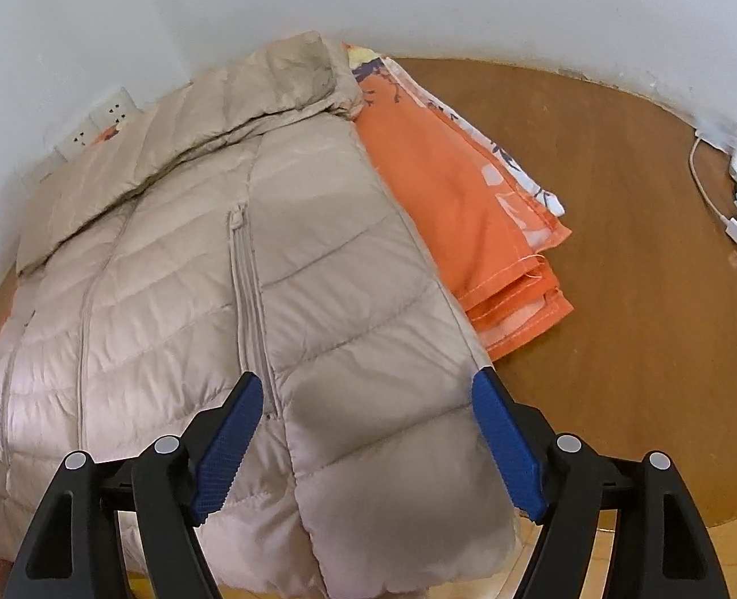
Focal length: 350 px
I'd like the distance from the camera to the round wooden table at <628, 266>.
0.17 metres.
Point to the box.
I can't spot any box.
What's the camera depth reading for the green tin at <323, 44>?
This photo doesn't show any green tin.
